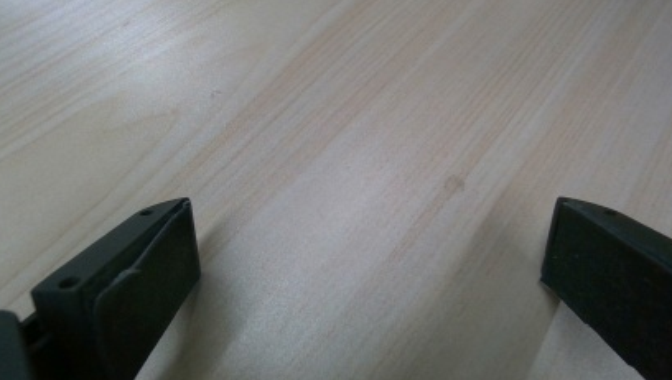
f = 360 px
[INFO] the spot at (x=595, y=227) depth value: 7.3 cm.
[INFO] lens-to-spot at (x=37, y=221) distance: 10.5 cm.
[INFO] the spot at (x=73, y=201)-the spot at (x=555, y=273) closer to camera: The spot at (x=555, y=273).
[INFO] measured depth of the spot at (x=615, y=55): 13.6 cm.
[INFO] estimated 3D distance, the spot at (x=555, y=273) to the spot at (x=315, y=231): 6.2 cm.
[INFO] the spot at (x=315, y=231) or the spot at (x=559, y=45) farther away: The spot at (x=559, y=45).
